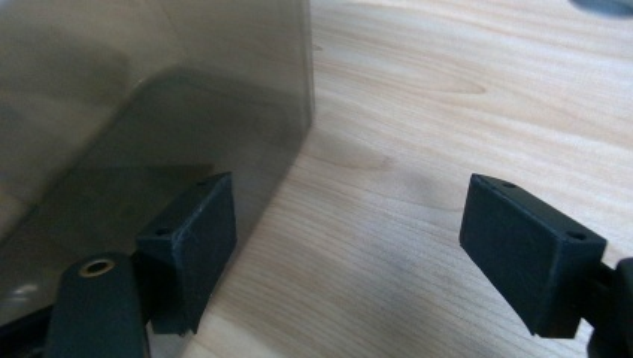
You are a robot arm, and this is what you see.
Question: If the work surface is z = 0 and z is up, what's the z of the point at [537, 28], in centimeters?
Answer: Around 0.0 centimetres.

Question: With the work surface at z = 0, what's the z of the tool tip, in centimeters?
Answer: Around 3.3 centimetres.

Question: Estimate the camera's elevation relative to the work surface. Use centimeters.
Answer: Around 13.3 centimetres.

